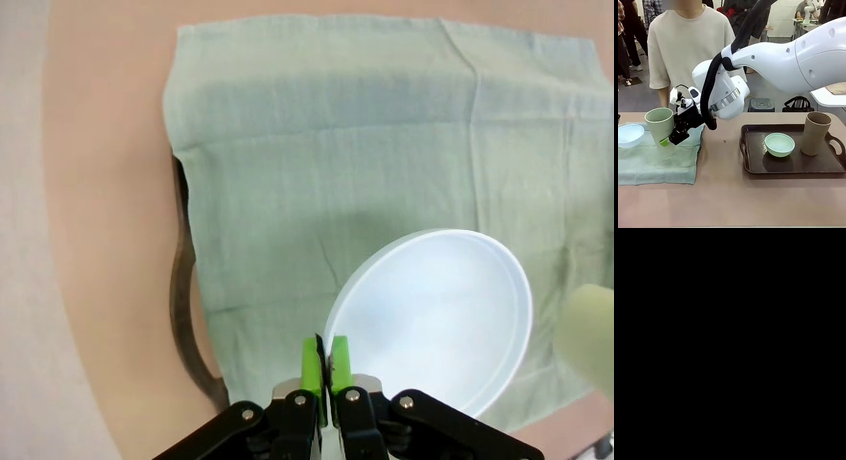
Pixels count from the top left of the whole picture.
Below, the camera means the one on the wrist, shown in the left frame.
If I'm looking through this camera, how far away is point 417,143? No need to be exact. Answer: 22 cm
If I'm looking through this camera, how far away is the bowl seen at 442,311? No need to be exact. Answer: 17 cm
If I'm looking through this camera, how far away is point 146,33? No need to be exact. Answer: 19 cm
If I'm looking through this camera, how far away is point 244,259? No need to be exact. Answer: 22 cm
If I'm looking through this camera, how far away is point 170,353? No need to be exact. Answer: 22 cm
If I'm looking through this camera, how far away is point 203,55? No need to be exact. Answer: 20 cm
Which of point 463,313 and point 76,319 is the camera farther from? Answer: Point 76,319
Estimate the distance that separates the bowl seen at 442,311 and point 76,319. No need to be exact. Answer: 24 cm
